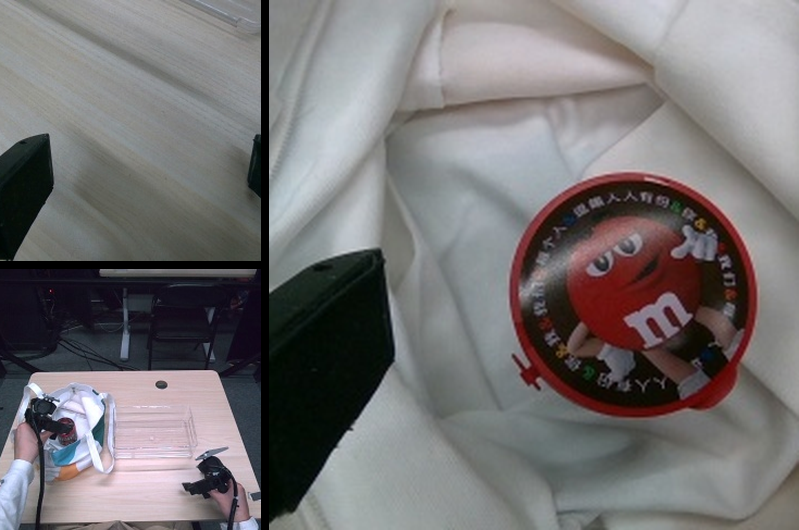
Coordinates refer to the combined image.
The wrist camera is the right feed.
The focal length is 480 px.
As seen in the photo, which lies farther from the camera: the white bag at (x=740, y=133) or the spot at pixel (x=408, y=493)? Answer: white bag at (x=740, y=133)
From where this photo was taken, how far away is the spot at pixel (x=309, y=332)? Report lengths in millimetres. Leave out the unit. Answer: 72
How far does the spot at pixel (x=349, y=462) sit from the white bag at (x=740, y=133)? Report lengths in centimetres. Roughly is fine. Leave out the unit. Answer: 17
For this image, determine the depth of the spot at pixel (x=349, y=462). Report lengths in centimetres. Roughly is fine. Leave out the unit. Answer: 14
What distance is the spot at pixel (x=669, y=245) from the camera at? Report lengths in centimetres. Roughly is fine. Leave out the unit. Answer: 12
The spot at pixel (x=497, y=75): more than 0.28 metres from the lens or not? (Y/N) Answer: N
